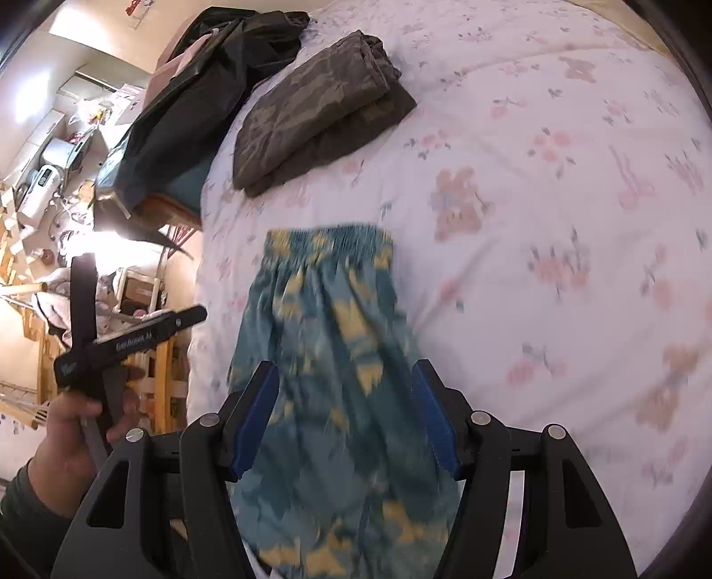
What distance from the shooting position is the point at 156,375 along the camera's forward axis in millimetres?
1527

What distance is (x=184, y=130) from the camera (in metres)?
0.514

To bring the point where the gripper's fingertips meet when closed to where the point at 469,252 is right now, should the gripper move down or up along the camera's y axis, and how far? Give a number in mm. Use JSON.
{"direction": "up", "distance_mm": 73}

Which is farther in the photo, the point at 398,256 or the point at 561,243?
the point at 398,256

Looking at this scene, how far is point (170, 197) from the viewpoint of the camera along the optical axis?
51.3 centimetres

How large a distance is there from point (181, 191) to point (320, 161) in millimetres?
395

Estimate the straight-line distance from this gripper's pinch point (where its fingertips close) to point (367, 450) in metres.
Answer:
0.095

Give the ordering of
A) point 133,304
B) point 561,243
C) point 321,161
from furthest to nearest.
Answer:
1. point 133,304
2. point 321,161
3. point 561,243

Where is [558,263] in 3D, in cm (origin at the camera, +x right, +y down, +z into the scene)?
(15.8, -2.5, 15.8)

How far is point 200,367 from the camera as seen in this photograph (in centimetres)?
38.7

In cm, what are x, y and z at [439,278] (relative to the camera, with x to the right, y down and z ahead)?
(7.8, -1.6, 21.7)

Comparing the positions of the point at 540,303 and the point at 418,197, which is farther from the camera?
the point at 418,197

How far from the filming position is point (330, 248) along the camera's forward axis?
0.836 feet

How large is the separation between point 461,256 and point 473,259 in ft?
0.036

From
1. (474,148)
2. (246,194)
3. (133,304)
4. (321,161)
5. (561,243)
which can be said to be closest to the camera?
(561,243)

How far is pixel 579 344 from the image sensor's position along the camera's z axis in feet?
0.446

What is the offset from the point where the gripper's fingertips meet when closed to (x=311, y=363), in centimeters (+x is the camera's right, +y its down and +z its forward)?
(-2.9, 1.8, 9.7)

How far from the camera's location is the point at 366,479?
17.4 cm

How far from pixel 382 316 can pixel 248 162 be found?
360 millimetres

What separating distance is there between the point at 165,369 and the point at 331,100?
1.768 meters

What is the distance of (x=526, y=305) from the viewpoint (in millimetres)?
169

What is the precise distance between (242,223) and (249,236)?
53mm

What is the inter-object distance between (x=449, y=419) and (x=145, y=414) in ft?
7.296

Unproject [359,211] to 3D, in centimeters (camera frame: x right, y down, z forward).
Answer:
(1.7, -9.3, 28.8)

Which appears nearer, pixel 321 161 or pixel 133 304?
pixel 321 161

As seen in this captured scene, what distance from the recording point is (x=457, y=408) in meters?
0.082

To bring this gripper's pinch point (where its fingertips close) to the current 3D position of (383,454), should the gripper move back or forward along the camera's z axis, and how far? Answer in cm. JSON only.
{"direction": "forward", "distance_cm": 4.7}
